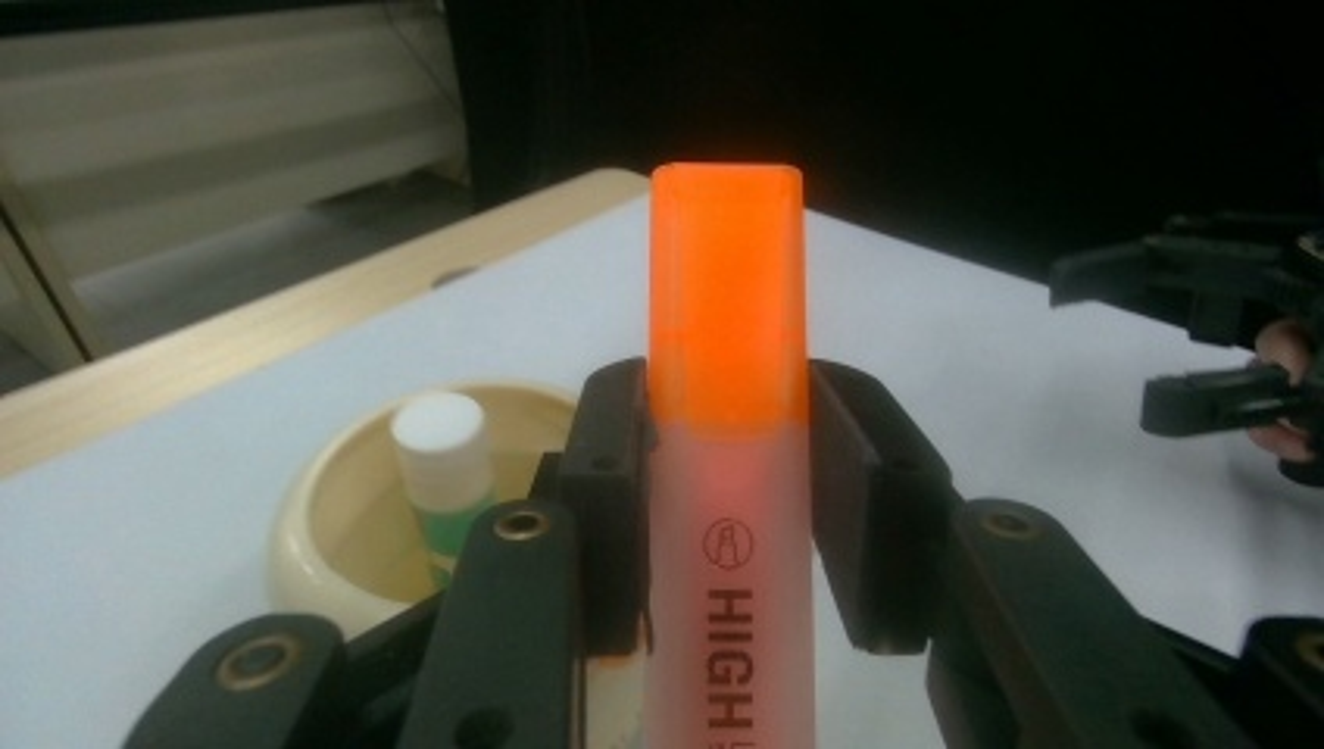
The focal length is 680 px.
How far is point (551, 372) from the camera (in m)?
0.371
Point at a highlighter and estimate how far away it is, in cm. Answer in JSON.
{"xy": [729, 697], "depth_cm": 8.2}
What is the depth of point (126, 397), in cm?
36.8
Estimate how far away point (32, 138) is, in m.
1.096
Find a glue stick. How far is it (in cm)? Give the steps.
Pixel: (438, 422)
Edges: (409, 497), (491, 479)
Apparent span = √((491 − 409)² + (497 − 479)²) = 84 px
Physical span ≈ 2.3 cm
Depth = focal length × physical span ÷ apparent span = 680 × 2.3 ÷ 84 = 18.6 cm
